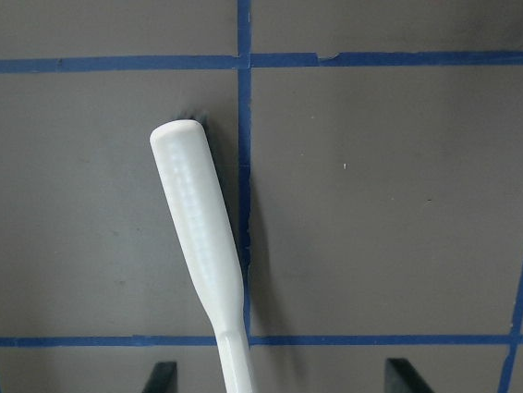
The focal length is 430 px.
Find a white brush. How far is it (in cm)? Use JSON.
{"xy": [179, 142], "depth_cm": 27.7}
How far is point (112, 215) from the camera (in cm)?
35.6
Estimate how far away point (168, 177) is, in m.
0.29
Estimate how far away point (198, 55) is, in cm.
32.0
